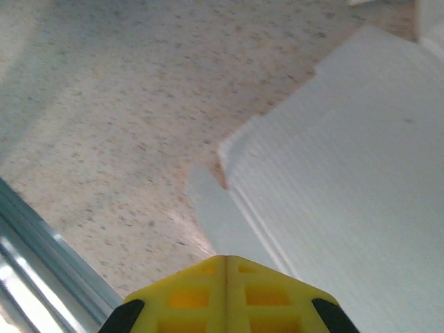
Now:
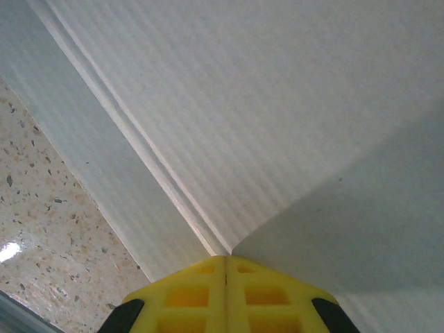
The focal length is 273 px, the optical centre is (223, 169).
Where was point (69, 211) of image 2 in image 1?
[188, 251]
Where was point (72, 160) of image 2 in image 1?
[200, 222]
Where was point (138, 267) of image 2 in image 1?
hidden
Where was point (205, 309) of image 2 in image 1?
on the gripper
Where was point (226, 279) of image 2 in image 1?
on the gripper
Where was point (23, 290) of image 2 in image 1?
hidden
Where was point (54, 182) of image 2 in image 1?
[183, 231]
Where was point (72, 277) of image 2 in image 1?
hidden
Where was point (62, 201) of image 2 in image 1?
[185, 244]
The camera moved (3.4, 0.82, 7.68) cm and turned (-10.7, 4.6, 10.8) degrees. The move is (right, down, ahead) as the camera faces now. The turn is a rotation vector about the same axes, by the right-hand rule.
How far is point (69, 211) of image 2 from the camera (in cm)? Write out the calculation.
Same point in image 1: (188, 251)
Lens distortion: small
Without the rotation = (188, 251) rotated by (10.7, -4.6, -10.8) degrees = (178, 206)
Disparity in x = 178 - 69 = 109 px
Pixels from centre = 178 - 223 = -45 px
Depth = (focal length * move right - pixels from centre * move ahead) / disparity = (273 * 3.4 - (-45) * 7.68) / 109 = (928.2 - (-345.6)) / 109 = 1273.8 / 109 = 11.7 cm
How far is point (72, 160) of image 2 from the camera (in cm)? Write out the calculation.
Same point in image 1: (200, 222)
Lens distortion: small
Without the rotation = (200, 222) rotated by (10.7, -4.6, -10.8) degrees = (184, 176)
Disparity in x = 184 - 72 = 112 px
Pixels from centre = 184 - 223 = -39 px
Depth = (focal length * move right - pixels from centre * move ahead) / disparity = (273 * 3.4 - (-39) * 7.68) / 112 = (928.2 - (-299.52)) / 112 = 1227.72 / 112 = 11.0 cm
